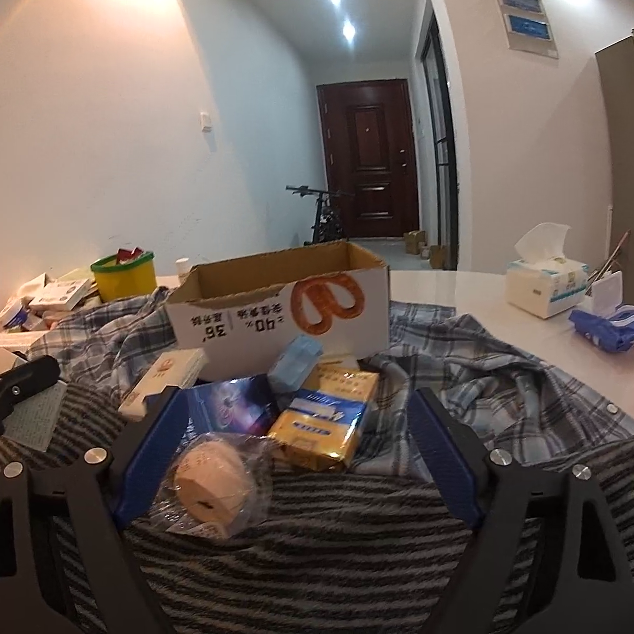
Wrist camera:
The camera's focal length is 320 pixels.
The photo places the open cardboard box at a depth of 29.1 cm.
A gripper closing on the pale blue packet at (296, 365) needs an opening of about 2.5 cm.
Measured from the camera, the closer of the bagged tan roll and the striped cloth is the striped cloth.
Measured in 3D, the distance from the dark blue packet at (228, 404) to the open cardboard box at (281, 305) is 10.7 cm.
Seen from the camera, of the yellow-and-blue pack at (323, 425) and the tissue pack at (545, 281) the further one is the tissue pack.
